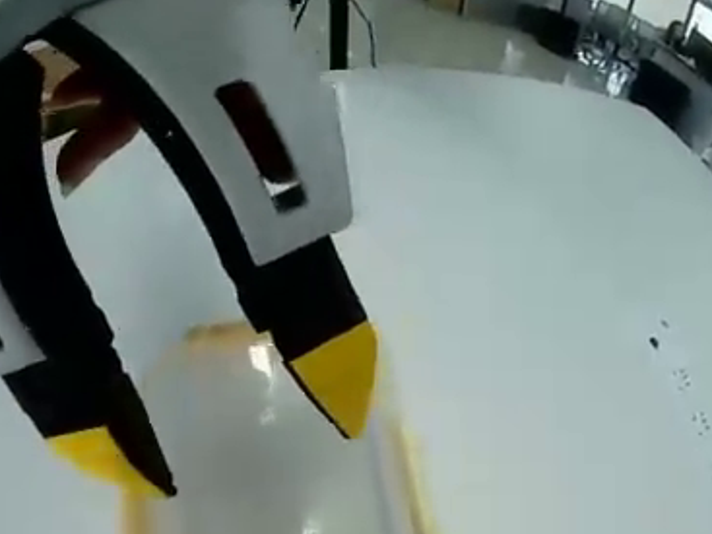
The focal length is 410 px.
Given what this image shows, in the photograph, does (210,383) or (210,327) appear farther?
(210,327)

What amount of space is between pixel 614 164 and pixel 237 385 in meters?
0.551

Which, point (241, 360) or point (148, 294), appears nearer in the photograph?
point (241, 360)

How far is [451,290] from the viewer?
0.294m

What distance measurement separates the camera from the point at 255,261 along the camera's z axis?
76 millimetres

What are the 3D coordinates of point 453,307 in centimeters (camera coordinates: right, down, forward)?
(6.9, 2.7, 28.3)

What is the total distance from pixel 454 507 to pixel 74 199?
17.16 inches

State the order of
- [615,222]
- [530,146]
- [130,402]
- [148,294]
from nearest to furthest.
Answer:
[130,402]
[148,294]
[615,222]
[530,146]

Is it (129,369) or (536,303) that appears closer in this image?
(129,369)

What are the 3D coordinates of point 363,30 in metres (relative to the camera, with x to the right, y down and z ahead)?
(0.119, -1.943, 2.919)

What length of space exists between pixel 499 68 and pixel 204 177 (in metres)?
3.487

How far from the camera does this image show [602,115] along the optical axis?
1.997 feet

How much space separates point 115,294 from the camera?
271 mm

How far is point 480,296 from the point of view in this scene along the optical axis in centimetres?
29.3

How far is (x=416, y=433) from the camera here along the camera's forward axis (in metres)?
0.221

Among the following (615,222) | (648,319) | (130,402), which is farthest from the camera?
(615,222)

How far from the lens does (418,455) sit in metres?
0.212

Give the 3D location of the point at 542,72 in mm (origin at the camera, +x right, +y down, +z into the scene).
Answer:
(1651, -1796, 3073)

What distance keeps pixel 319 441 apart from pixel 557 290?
0.737ft

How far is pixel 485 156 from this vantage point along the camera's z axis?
1.397 ft

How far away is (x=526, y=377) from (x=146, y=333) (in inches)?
10.28

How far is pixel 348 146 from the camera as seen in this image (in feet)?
1.344

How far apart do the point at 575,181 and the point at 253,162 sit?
1.504ft
